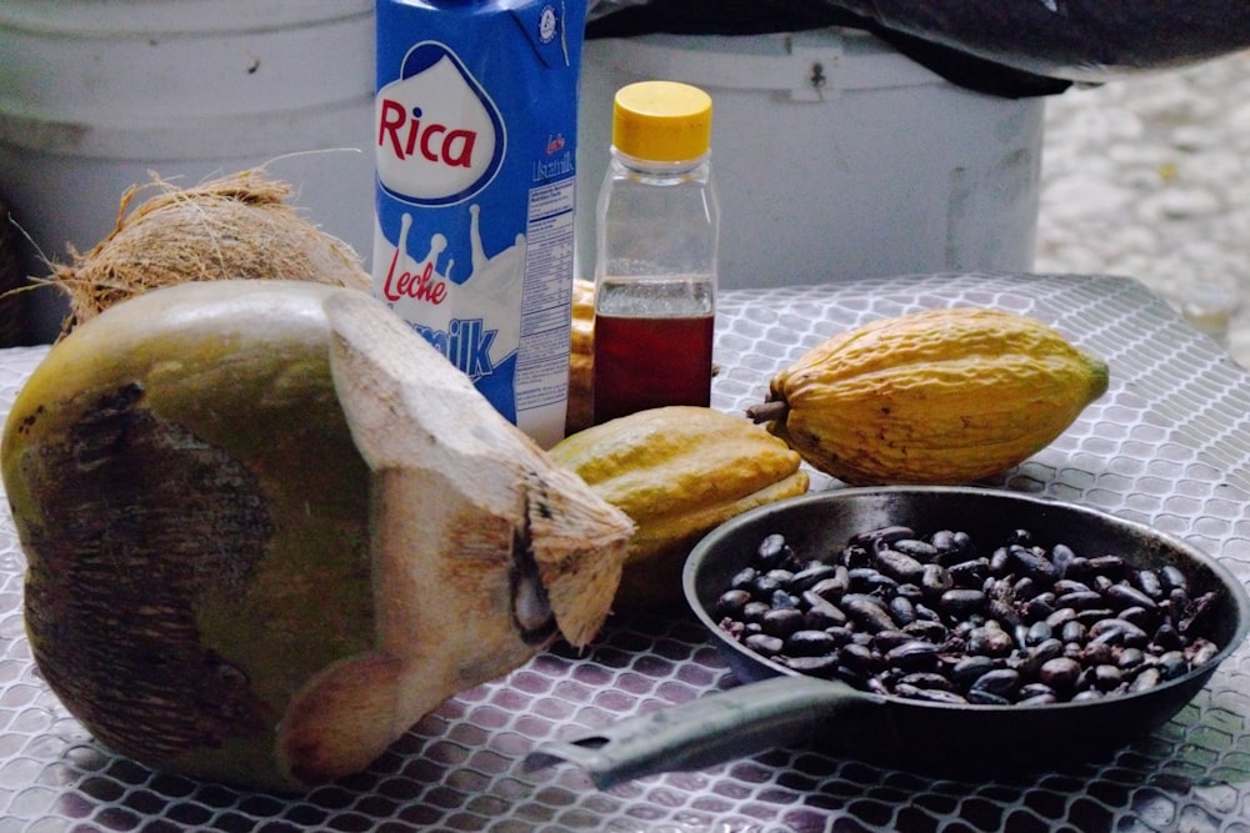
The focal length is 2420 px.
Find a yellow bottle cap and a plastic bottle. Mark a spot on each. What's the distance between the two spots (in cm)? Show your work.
Yellow bottle cap: pixel (661, 121), depth ≈ 105.3 cm
Plastic bottle: pixel (656, 254), depth ≈ 111.1 cm
Gap across the image ≈ 5.4 cm
Depth gap = 111.1 − 105.3 = 5.8 cm
Distance = √(gap across the image² + depth gap²) = √(5.4² + 5.8²) = 7.9 cm
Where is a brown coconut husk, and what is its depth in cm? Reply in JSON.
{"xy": [205, 244], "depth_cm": 111.8}
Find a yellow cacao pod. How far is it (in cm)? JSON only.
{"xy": [930, 396], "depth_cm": 110.8}
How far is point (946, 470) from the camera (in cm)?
112.8
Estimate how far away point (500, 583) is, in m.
0.914
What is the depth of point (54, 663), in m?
0.933
